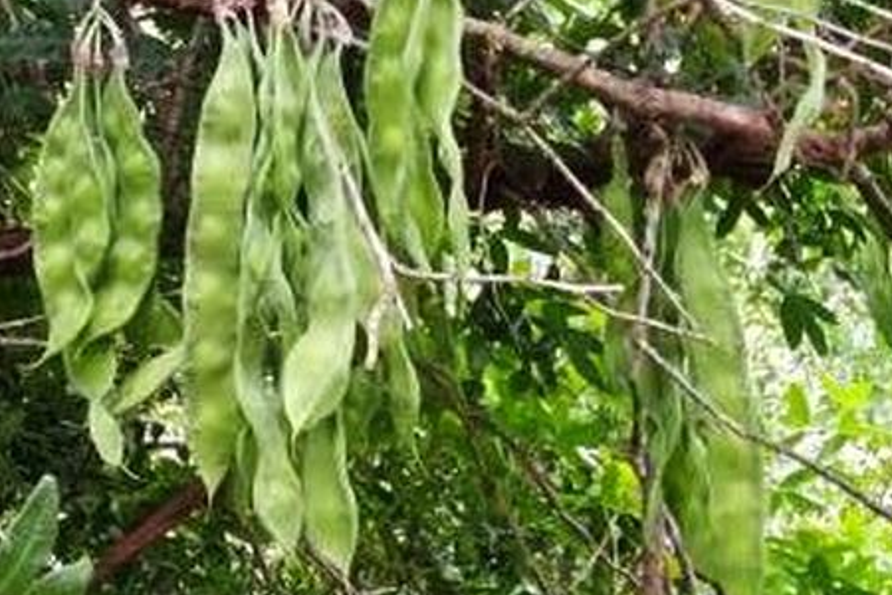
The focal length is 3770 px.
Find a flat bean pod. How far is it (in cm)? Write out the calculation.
Position in the image: (217, 256)
Opposite edges: (207, 486), (232, 26)
Size in pixels = sqrt((232 - 207)^2 + (486 - 26)^2) = 461 px
True size: about 15.7 cm
Depth = focal length * true size / size in pixels = 3770 * 15.7 / 461 = 128.4 cm
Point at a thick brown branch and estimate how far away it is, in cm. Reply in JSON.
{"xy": [637, 98], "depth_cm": 143.2}
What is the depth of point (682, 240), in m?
1.434
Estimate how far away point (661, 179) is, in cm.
144.9
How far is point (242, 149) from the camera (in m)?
1.283
